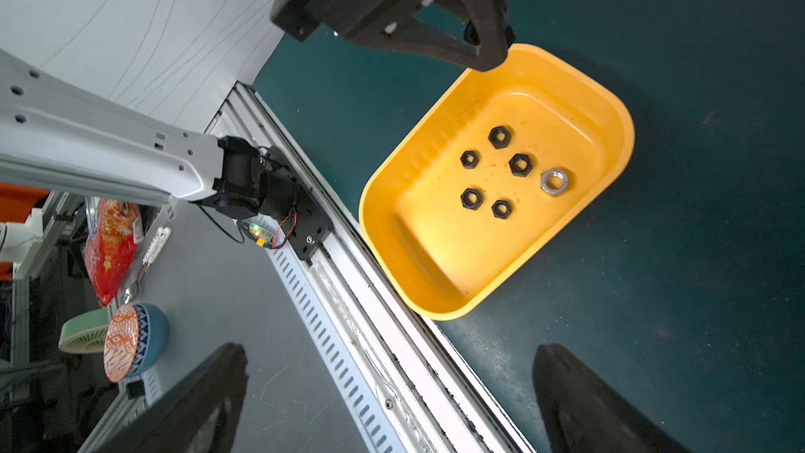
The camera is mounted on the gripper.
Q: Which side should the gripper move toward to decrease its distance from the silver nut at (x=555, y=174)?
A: right
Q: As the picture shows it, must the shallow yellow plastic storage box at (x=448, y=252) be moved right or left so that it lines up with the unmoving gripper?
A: left
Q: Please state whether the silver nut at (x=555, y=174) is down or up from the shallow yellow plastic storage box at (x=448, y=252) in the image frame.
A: up
